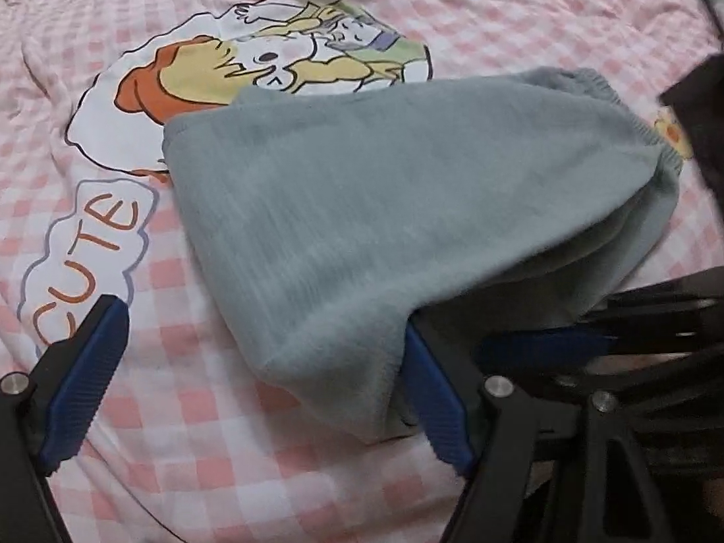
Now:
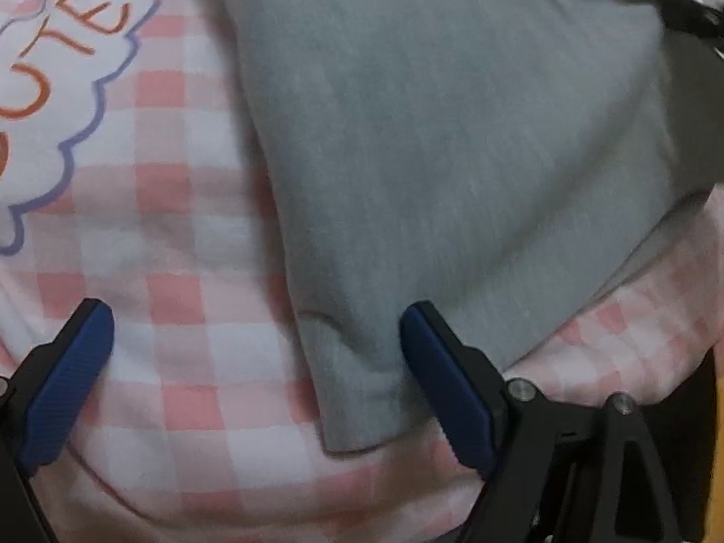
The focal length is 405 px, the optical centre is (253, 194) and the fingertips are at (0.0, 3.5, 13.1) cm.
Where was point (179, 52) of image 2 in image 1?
[176, 241]
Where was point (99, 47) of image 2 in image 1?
[121, 243]
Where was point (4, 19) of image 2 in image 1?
[49, 218]
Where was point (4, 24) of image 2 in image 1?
[50, 224]
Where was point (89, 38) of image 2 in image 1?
[113, 236]
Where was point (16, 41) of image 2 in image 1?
[62, 240]
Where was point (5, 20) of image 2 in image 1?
[49, 219]
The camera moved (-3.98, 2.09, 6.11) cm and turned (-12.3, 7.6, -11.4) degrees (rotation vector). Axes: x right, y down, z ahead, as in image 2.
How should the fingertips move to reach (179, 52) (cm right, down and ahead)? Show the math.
Match in image 1: (176, 241)
Lens distortion: too large to triangulate
Estimated depth ≈ 13.8 cm
Right of the camera ≈ -2.7 cm
Down from the camera ≈ -5.1 cm
From the fingertips = (right, down, depth) - fingertips = (-2.7, -5.1, 13.8) - (0.0, 3.5, 13.1) = (-2.7, -8.6, 0.7) cm
Is that point where the fingertips would close? no
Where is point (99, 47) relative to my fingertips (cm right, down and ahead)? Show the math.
Match in image 1: (121, 243)
Lens distortion: too large to triangulate
Estimated depth ≈ 13.8 cm
Right of the camera ≈ -5.8 cm
Down from the camera ≈ -5.5 cm
From the fingertips = (right, down, depth) - fingertips = (-5.8, -5.5, 13.8) - (0.0, 3.5, 13.1) = (-5.8, -9.0, 0.7) cm
Is that point where the fingertips would close? no
